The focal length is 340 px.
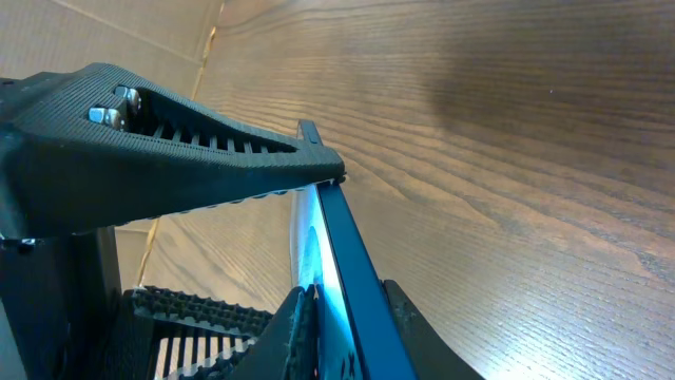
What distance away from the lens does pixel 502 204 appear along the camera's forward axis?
254 mm

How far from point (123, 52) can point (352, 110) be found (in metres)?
0.50

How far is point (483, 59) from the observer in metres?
0.29

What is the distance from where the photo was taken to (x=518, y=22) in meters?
0.27

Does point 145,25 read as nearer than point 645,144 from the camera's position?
No

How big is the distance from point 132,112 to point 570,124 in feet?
0.85

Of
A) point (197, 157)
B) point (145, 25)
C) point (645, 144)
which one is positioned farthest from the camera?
point (145, 25)

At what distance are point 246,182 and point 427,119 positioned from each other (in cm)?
26.2

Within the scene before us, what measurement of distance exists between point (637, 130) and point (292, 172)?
231 millimetres

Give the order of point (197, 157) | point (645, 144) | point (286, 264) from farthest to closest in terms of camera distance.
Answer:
point (286, 264) → point (645, 144) → point (197, 157)

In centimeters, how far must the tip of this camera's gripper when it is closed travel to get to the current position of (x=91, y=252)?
8.5

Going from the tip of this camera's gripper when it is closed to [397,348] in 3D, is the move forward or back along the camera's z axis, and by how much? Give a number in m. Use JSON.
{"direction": "back", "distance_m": 0.032}

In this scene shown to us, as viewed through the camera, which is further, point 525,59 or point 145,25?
point 145,25

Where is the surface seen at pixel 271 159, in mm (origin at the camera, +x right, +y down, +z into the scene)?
(-16, -7, 89)

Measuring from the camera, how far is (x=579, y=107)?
0.23 m

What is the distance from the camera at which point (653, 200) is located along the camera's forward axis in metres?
0.20

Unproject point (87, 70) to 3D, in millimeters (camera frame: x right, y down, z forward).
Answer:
(-70, -33, 96)

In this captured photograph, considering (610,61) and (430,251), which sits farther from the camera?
(430,251)

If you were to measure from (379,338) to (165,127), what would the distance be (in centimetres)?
8.4

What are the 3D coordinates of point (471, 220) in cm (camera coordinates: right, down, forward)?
(10.8, 2.5, 26.7)

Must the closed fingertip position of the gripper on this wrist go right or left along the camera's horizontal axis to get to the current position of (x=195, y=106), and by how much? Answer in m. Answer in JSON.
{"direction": "left", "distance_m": 0.042}

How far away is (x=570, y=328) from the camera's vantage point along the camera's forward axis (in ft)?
0.69

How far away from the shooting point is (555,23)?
0.25 metres

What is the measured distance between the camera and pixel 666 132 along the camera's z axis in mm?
199

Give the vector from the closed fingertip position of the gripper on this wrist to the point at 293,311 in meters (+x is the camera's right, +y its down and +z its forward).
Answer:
(-0.009, -0.007, -0.018)

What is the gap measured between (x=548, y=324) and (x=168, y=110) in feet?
0.81

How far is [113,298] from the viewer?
5.25 inches
